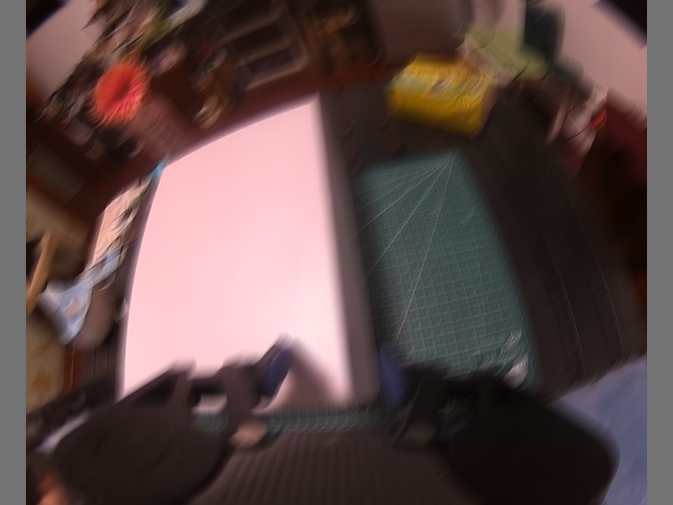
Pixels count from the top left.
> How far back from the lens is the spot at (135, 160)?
Approximately 177.3 cm.
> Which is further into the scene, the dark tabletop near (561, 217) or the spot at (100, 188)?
I'd go with the spot at (100, 188).
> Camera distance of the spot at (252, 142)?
Somewhere near 26.2 cm.
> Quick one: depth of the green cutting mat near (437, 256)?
It's 28.2 cm away.
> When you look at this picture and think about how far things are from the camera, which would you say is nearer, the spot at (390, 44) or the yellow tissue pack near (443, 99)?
The closer one is the yellow tissue pack near (443, 99).
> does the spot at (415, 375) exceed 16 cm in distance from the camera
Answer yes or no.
No.
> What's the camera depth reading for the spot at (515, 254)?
25.9 cm from the camera.
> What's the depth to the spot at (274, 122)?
Somewhere near 26.6 cm.
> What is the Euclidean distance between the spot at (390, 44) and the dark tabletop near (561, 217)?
That's roughly 151.2 cm.
